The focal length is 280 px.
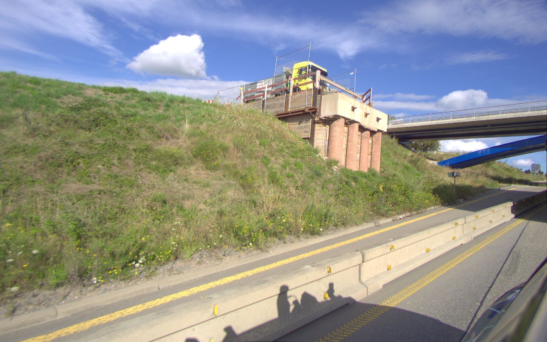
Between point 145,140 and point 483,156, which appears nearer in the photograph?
point 145,140

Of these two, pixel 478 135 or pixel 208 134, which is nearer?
pixel 208 134

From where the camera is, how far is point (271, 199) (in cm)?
855

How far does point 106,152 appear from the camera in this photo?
28.5 feet

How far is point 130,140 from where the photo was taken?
32.3ft

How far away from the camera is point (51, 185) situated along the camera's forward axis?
21.4 ft

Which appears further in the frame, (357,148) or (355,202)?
(357,148)

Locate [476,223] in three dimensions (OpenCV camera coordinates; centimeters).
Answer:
(478, 124, 655)

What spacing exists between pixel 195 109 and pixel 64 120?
19.5 ft

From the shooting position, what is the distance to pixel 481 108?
3374 cm

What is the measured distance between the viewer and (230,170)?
10390 mm

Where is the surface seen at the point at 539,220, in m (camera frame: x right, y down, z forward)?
(8.07, 1.52, 8.46)

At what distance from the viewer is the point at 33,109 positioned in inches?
403

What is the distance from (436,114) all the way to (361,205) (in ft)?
116

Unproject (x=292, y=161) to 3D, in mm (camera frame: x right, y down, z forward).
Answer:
(1093, -305, 13611)

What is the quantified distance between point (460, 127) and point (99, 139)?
4143 centimetres

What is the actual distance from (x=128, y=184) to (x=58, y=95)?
7.39m

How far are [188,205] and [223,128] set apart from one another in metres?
5.87

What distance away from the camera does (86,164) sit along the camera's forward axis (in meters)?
8.09

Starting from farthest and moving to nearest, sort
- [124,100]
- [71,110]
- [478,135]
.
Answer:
[478,135] > [124,100] > [71,110]

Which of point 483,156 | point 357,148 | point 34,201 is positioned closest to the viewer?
point 34,201

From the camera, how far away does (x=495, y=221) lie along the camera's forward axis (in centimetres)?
764

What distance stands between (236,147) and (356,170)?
8.23m
